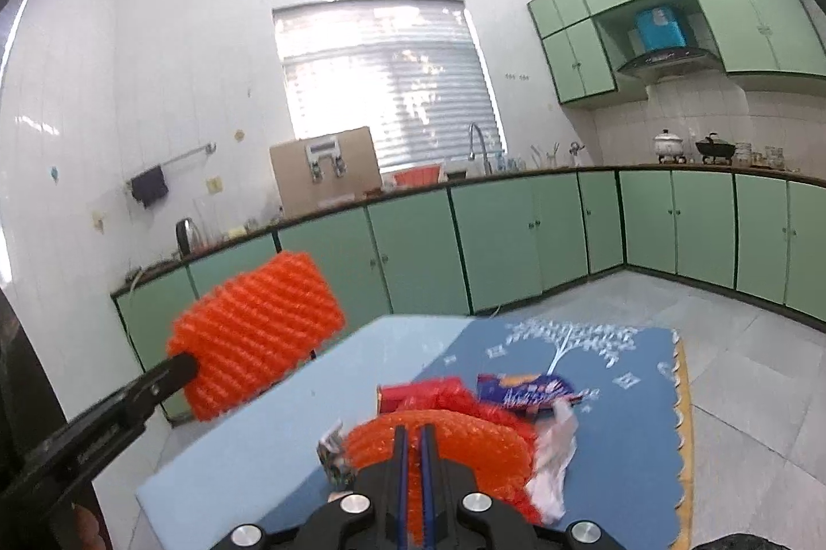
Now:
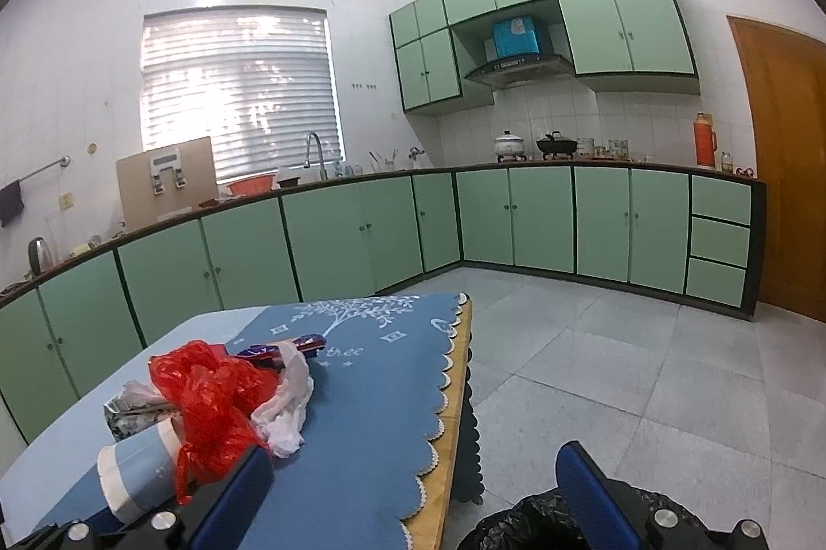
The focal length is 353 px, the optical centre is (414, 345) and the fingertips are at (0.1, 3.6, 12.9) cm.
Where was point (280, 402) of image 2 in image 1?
[541, 459]
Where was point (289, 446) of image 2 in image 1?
[555, 511]
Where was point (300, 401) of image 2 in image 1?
[562, 461]
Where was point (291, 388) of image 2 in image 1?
[554, 445]
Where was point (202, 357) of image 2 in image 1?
[461, 403]
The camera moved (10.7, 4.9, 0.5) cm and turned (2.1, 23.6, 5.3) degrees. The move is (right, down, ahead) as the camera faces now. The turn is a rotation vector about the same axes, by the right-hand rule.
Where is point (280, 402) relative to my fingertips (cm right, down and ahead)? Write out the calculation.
Same point in image 1: (541, 459)
Lens distortion: too large to triangulate
Depth ≈ 26.7 cm
Right of the camera ≈ -10.8 cm
Down from the camera ≈ 4.6 cm
From the fingertips = (right, down, depth) − fingertips = (-10.8, 4.6, 26.7) − (0.1, 3.6, 12.9) = (-10.9, 1.0, 13.8) cm
Between the fingers? no
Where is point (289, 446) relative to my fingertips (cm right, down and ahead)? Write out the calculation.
Same point in image 1: (555, 511)
Lens distortion: too large to triangulate
Depth ≈ 23.7 cm
Right of the camera ≈ -9.0 cm
Down from the camera ≈ 7.3 cm
From the fingertips = (right, down, depth) − fingertips = (-9.0, 7.3, 23.7) − (0.1, 3.6, 12.9) = (-9.1, 3.7, 10.8) cm
Between the fingers? no
